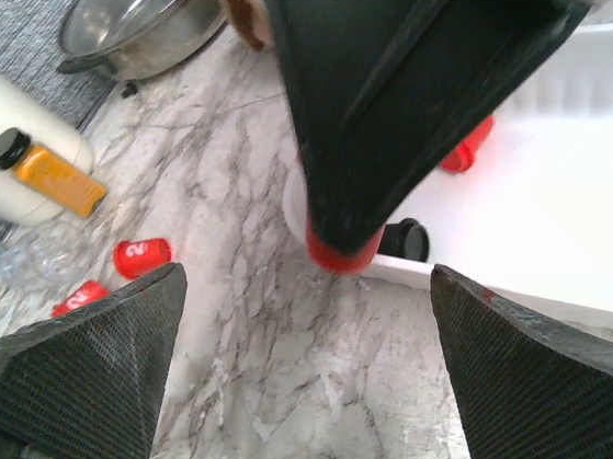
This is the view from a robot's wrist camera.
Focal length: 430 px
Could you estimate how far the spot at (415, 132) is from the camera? 0.095 meters
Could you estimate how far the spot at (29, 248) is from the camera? 0.442 meters
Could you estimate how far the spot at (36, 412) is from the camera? 0.072 meters
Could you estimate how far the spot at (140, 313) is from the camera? 0.113 meters
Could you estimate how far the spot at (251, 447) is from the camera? 0.275 meters
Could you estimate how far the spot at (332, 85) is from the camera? 0.094 meters
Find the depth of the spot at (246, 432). 0.281 meters
